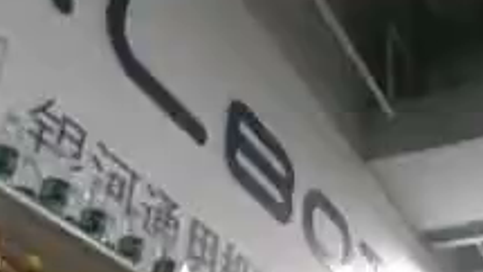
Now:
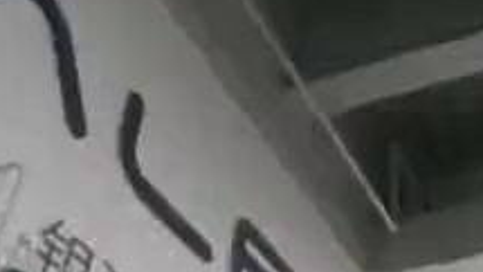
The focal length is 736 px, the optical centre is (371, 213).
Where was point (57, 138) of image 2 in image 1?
[42, 12]
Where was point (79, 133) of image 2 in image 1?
[65, 8]
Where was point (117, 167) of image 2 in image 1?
[106, 44]
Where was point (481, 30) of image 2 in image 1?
out of view
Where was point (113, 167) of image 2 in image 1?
[101, 44]
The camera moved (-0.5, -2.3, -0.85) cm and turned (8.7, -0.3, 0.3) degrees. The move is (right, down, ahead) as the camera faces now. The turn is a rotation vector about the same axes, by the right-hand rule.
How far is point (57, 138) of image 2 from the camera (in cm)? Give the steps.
In image 1: (42, 12)
Lens distortion: small
Without the rotation = (42, 12) rotated by (-8.7, 0.3, -0.3) degrees = (55, 130)
Shift in y = 130 - 138 = -8 px, too small to triangulate
Estimated depth ≈ 215.9 cm
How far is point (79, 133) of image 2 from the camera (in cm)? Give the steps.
In image 1: (65, 8)
Lens distortion: small
Without the rotation = (65, 8) rotated by (-8.7, 0.3, -0.3) degrees = (78, 126)
Shift in y = 126 - 133 = -7 px, too small to triangulate
Estimated depth ≈ 224.9 cm
